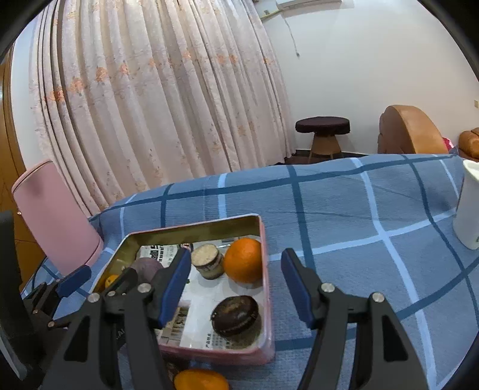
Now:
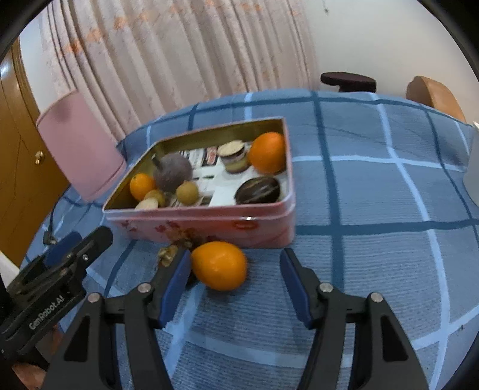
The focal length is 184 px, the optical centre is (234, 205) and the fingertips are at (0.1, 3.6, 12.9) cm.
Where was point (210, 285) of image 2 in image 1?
out of view
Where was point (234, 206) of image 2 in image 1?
[211, 342]
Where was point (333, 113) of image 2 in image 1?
[314, 194]
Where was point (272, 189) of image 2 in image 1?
[249, 318]
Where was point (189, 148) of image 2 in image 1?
[162, 243]
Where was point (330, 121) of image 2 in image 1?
[311, 205]
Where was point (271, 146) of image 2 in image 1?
[247, 257]
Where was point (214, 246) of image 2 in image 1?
[195, 373]
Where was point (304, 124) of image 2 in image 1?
[282, 212]
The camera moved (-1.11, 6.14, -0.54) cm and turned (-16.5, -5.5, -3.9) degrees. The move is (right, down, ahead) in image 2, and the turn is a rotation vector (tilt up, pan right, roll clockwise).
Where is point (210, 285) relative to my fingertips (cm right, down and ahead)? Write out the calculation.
In image 1: out of view, so can't triangulate
Depth: about 11.4 cm
Right of the camera: about -1.6 cm
Down from the camera: about 5.3 cm
Offset = (right, down, depth) - fingertips = (-1.6, 5.3, 11.4) - (0.1, 3.6, 12.9) = (-1.7, 1.7, -1.5) cm
Would closing now pinch that exact spot? maybe
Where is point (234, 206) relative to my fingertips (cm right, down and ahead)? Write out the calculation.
In image 1: (211, 342)
Lens distortion: too large to triangulate
Depth: about 11.8 cm
Right of the camera = (x - centre x) * depth / focal length = (234 - 234) * 11.8 / 184 = 0.0 cm
Down from the camera = (y - centre y) * depth / focal length = (206 - 205) * 11.8 / 184 = 0.1 cm
Offset = (right, down, depth) - fingertips = (0.0, 0.1, 11.8) - (0.1, 3.6, 12.9) = (-0.1, -3.5, -1.1) cm
Would closing now pinch that exact spot? no
